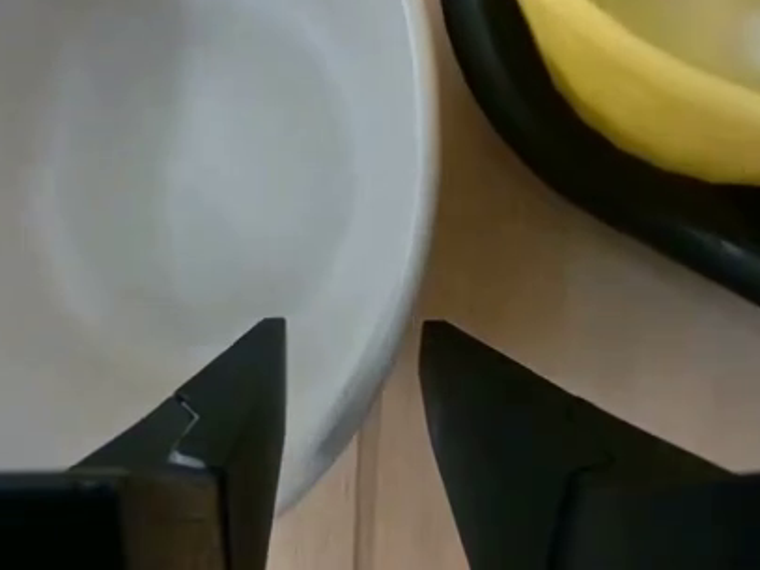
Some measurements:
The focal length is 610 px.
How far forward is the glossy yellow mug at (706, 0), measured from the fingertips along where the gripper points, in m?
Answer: 0.052 m
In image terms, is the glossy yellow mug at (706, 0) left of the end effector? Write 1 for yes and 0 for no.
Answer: 0
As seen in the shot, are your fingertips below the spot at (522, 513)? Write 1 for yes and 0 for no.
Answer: 0
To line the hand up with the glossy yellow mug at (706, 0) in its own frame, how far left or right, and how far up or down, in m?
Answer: right by 0.084 m and up by 0.060 m
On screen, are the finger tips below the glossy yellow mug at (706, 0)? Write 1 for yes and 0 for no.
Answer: 1
